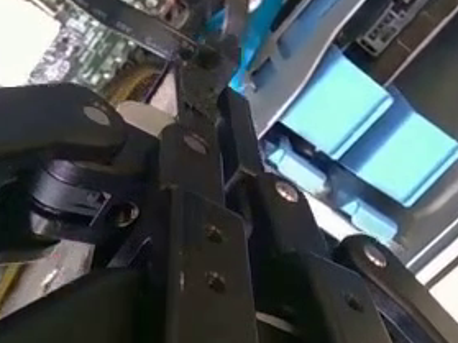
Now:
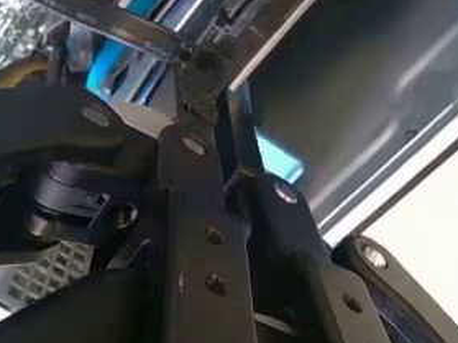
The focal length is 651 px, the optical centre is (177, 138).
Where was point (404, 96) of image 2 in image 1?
out of view
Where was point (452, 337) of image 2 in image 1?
on the gripper
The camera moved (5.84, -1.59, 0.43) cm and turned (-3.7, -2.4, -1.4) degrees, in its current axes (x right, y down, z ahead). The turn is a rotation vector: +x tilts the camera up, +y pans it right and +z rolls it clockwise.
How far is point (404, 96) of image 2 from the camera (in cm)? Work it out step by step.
Match in image 1: out of view, so can't triangulate
Depth ~ 19.9 cm
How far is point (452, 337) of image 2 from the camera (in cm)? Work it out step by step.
Match in image 1: it moves with the camera, so can't triangulate
Depth ~ 10.1 cm
